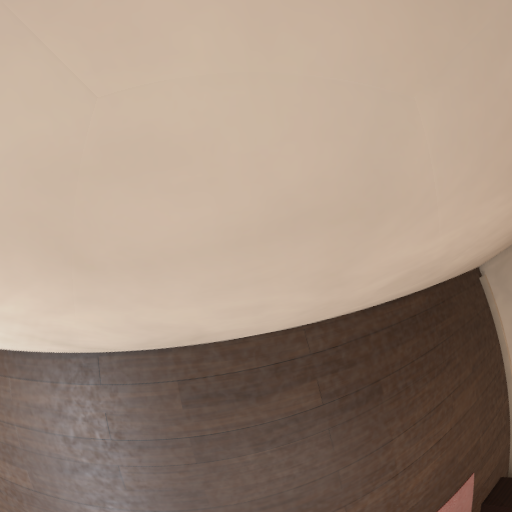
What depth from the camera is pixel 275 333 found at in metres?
1.12

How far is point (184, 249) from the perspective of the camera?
0.25 metres

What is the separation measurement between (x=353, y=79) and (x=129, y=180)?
0.16 m

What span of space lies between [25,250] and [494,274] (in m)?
3.15

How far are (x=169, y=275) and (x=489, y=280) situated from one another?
9.831 feet

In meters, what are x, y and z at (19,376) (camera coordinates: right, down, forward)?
(-1.277, 0.651, 0.671)

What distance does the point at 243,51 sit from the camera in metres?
0.09

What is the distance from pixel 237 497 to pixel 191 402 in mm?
556

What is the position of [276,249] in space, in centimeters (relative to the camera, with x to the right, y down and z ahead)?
(2.6, -0.8, 29.5)

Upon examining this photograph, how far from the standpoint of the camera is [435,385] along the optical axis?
1.10m

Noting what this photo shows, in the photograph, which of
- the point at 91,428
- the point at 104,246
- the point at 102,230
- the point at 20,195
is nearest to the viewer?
the point at 20,195

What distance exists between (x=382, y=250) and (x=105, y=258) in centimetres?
43.9

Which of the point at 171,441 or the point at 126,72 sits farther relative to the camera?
the point at 171,441

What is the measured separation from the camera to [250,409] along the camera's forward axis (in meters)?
0.92

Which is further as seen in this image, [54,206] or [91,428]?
[91,428]

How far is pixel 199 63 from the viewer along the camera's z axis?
0.09 m

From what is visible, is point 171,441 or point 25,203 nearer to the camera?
point 25,203

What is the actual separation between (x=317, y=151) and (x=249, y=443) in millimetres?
1158

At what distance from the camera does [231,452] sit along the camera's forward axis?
79.9 cm

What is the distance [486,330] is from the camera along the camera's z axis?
140.8 centimetres

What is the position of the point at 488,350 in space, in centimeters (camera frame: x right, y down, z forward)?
(221.9, 90.2, 130.7)

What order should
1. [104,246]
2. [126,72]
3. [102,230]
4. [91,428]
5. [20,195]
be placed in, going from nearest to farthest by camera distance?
[126,72]
[20,195]
[102,230]
[104,246]
[91,428]

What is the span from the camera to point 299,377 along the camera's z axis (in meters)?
1.03
